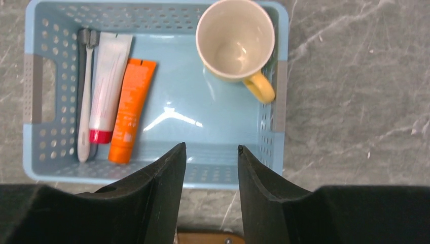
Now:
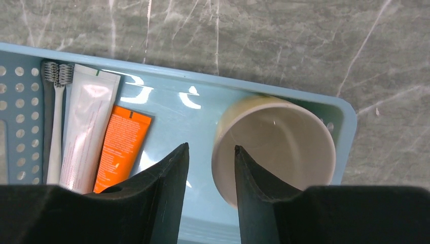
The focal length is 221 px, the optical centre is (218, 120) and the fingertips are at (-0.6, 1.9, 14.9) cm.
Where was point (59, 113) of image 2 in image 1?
[89, 68]
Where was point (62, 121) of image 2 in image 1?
[91, 75]
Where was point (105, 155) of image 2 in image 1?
[124, 92]
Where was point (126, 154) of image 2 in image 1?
[139, 88]
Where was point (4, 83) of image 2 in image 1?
[57, 36]
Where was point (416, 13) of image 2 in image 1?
out of view
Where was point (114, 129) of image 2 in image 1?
[130, 74]
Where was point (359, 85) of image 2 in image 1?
[302, 21]
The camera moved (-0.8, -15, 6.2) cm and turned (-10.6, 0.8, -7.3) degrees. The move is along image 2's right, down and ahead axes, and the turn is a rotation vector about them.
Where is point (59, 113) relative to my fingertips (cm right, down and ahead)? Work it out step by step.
Same point in image 1: (89, 68)
Lens distortion: small
Corrected for the turn = (89, 68) rotated by (10.6, -0.8, 7.3) degrees = (86, 4)
Parallax in y = 4 − 113 = -109 px
Pixels from centre = 4 − 120 = -116 px
Depth = (focal length × move down − pixels from centre × move ahead) / parallax = (221 × (-15) − (-116) × 6.2) / (-109) = (-3315 − (-719.2)) / (-109) = -2595.8 / (-109) = 23.8 cm
Right of the camera ≈ -17.4 cm
Down from the camera ≈ -0.9 cm
From the fingertips = (right, down, depth) − fingertips = (-17.4, -0.9, 23.8) − (-0.6, 1.9, 14.9) = (-16.8, -2.8, 8.9) cm
Between the fingers? no
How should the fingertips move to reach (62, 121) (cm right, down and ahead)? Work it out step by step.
Same point in image 1: (91, 75)
Lens distortion: small
Corrected for the turn = (91, 75) rotated by (10.6, -0.8, 7.3) degrees = (88, 12)
Parallax in y = 12 − 121 = -109 px
Pixels from centre = 12 − 120 = -108 px
Depth = (focal length × move down − pixels from centre × move ahead) / parallax = (221 × (-15) − (-108) × 6.2) / (-109) = (-3315 − (-669.6)) / (-109) = -2645.4 / (-109) = 24.3 cm
Right of the camera ≈ -17.4 cm
Down from the camera ≈ 0.1 cm
From the fingertips = (right, down, depth) − fingertips = (-17.4, 0.1, 24.3) − (-0.6, 1.9, 14.9) = (-16.8, -1.8, 9.4) cm
Between the fingers? no
